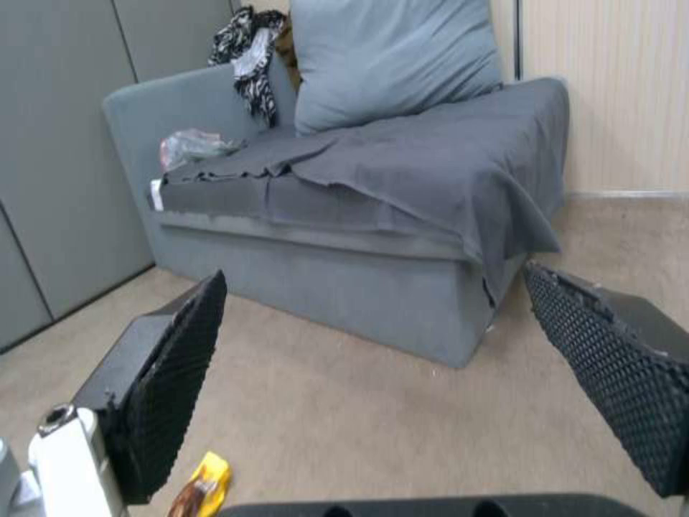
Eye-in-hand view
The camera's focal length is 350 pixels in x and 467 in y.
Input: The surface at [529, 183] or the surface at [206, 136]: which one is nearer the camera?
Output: surface at [529, 183]
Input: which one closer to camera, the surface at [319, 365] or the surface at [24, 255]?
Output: surface at [319, 365]
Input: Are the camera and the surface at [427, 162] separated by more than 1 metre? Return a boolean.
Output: False
